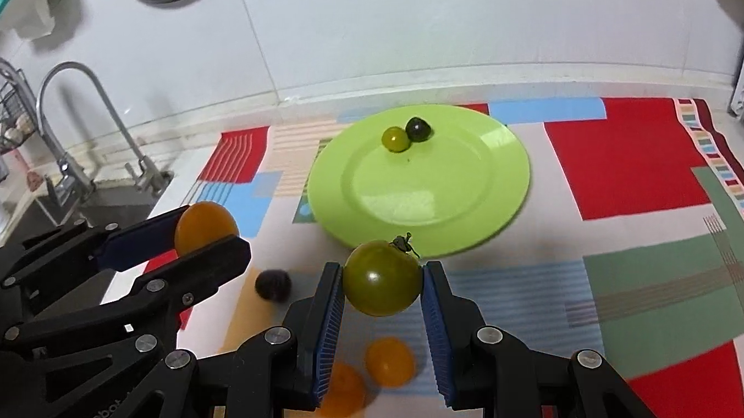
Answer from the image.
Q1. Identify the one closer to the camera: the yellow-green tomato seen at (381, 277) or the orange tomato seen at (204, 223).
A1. Pretty sure it's the yellow-green tomato.

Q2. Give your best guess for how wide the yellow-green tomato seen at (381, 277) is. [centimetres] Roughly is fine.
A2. roughly 3 cm

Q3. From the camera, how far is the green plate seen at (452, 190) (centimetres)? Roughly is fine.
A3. The depth is 32 cm.

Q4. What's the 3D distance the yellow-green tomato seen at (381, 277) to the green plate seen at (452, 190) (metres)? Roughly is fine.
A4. Looks like 0.22 m.

